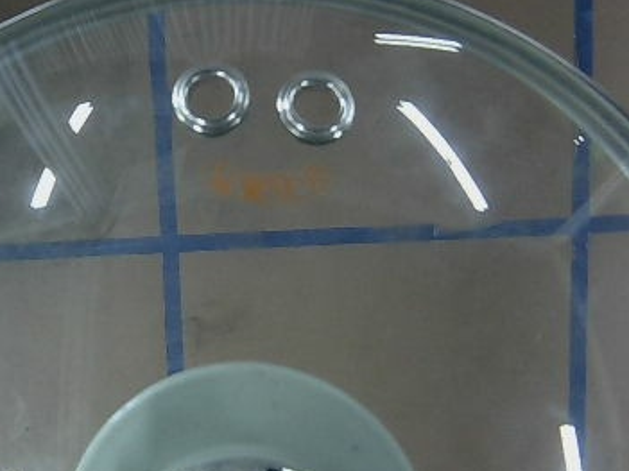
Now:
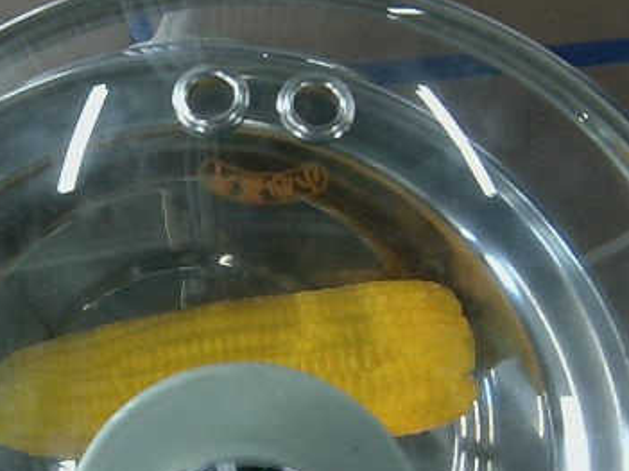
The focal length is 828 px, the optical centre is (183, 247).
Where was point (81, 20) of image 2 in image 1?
out of view
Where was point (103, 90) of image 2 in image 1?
out of view
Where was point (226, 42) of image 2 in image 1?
out of view
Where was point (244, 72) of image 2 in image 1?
out of view
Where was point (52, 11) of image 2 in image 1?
out of view
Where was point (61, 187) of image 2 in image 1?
out of view
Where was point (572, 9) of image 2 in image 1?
out of view
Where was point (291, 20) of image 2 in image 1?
out of view
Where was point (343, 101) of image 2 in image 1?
out of view
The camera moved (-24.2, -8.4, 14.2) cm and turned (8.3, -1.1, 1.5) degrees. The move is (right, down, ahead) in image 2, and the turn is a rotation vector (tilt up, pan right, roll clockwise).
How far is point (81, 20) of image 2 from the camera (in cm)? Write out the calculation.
In image 1: out of view, so can't triangulate
Estimated depth ≈ 19.5 cm
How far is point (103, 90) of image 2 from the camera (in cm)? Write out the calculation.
In image 1: out of view, so can't triangulate
Estimated depth ≈ 21.3 cm
